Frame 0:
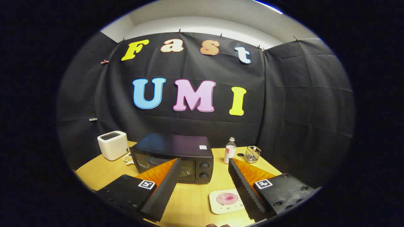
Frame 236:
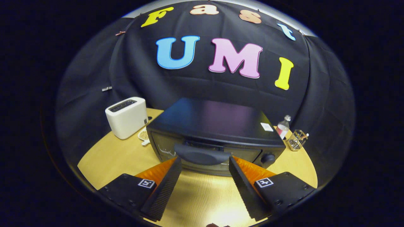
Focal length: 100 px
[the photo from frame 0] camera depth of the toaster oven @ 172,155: 31.8 cm
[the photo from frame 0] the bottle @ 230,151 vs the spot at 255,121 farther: the spot at 255,121
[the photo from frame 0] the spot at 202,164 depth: 32.7 cm
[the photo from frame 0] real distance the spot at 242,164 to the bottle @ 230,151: 48.0 cm
